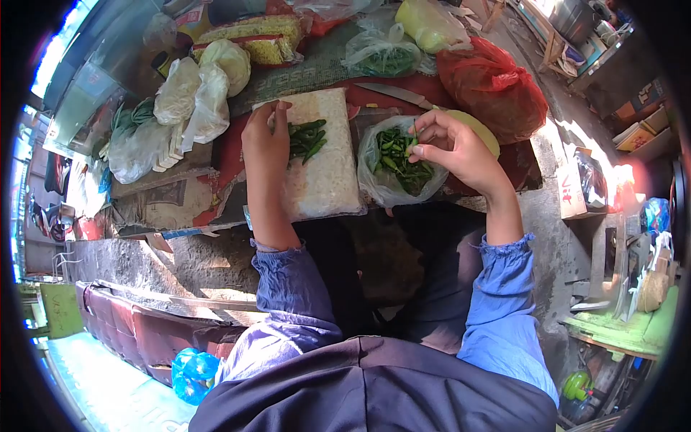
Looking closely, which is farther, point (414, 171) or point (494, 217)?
point (414, 171)

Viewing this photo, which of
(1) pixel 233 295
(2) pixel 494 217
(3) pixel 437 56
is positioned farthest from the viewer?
(1) pixel 233 295

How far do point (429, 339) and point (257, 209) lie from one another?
1.219 ft

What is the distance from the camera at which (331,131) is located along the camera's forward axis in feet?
1.125

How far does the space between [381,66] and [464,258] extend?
0.378m

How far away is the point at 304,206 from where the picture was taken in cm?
33.0

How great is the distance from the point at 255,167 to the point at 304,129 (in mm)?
112

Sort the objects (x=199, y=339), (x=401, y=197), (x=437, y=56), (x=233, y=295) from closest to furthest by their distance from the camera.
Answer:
(x=401, y=197)
(x=437, y=56)
(x=199, y=339)
(x=233, y=295)

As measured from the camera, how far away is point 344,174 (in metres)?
0.335

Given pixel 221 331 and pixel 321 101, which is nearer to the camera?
pixel 321 101

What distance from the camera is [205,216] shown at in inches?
14.06

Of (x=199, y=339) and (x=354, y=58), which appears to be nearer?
(x=354, y=58)

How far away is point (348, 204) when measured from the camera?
0.335 meters

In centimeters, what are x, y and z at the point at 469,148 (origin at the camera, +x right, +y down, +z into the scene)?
(14.1, -7.4, 22.9)

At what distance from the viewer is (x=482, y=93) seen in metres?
0.306

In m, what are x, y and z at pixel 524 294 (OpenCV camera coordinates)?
(0.256, 0.122, 0.234)

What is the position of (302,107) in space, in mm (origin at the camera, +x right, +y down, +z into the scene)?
(-83, -180, 350)

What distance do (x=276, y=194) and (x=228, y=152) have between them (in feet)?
0.618

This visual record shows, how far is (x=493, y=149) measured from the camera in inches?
12.81

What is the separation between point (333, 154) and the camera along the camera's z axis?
1.113 ft

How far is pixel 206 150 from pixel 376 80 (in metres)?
0.355

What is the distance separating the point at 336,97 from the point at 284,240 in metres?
0.256

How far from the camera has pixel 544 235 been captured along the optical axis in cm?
94.9
